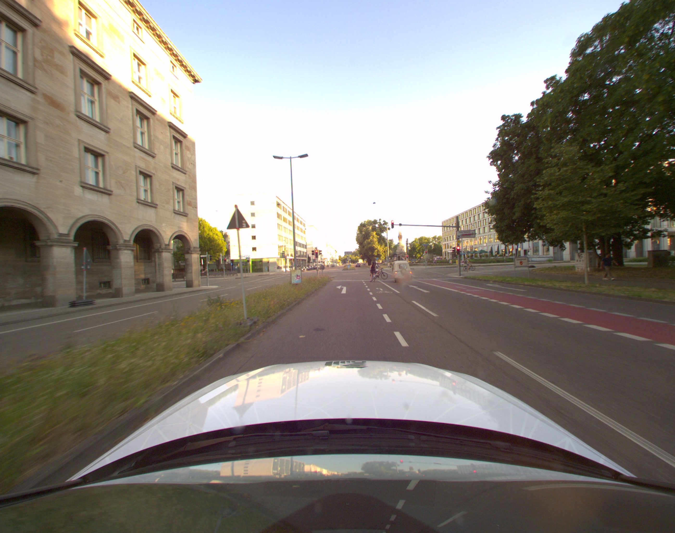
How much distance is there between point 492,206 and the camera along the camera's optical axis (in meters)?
20.8

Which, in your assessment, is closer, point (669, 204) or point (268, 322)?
point (268, 322)

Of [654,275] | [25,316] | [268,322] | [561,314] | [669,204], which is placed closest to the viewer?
[268,322]

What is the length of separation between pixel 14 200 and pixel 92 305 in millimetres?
5509

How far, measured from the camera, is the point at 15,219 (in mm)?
13844

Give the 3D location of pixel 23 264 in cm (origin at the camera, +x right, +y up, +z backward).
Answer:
(-1779, 1, -1408)

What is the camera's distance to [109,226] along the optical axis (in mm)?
15657

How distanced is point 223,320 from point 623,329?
30.1 ft

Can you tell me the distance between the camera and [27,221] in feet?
47.2

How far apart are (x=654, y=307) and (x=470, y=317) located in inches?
247

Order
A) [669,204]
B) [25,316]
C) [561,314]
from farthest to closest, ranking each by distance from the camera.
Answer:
1. [669,204]
2. [25,316]
3. [561,314]

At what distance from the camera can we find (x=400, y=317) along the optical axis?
7.16m

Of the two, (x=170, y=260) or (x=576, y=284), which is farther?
(x=170, y=260)

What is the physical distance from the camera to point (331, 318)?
7072 mm

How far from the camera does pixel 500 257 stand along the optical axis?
79774mm

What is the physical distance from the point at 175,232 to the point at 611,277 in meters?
31.3

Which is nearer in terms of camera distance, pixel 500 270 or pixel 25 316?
pixel 25 316

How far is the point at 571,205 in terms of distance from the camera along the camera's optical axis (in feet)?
43.7

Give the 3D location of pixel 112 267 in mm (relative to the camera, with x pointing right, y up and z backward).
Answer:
(-14839, -147, -16308)

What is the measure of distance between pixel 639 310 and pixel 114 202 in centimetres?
2530

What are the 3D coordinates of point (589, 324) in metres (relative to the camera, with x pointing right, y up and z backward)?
(5.82, -1.37, -5.94)

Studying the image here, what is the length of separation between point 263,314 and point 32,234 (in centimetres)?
1802

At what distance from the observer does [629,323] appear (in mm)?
5990
